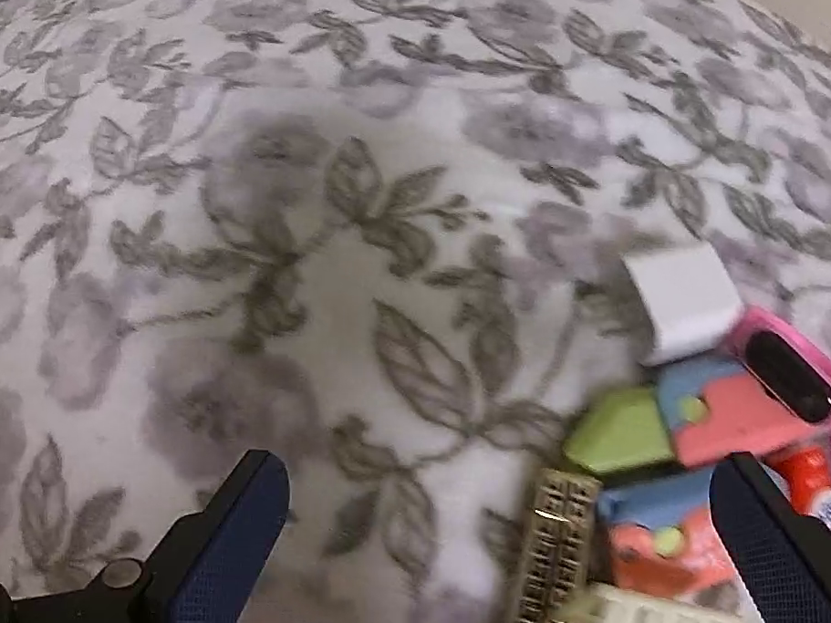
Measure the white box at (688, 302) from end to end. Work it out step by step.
Actual span ~ 4.3 cm
Endpoints: (675, 247), (700, 353)
Span in the image = sqrt((700 - 675)**2 + (353 - 247)**2) = 109 px
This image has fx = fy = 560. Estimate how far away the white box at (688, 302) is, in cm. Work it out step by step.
Depth = focal length * actual span / span in the image = 560 * 4.3 / 109 = 22.1 cm
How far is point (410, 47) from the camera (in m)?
0.302
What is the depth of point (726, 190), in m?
0.269
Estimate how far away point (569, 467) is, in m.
0.195
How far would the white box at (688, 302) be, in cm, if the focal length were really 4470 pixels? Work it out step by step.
Depth = focal length * actual span / span in the image = 4470 * 4.3 / 109 = 176.3 cm
